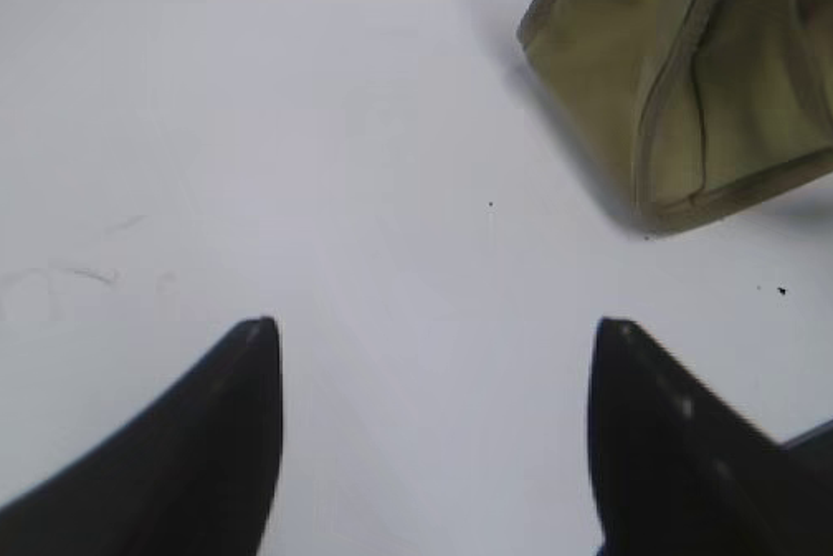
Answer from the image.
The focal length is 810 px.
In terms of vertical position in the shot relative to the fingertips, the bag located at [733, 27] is further up.
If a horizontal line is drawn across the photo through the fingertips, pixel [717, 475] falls below it.
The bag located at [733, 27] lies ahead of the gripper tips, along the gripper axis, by 242mm.
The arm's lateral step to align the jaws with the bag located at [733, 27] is 128mm to the right.
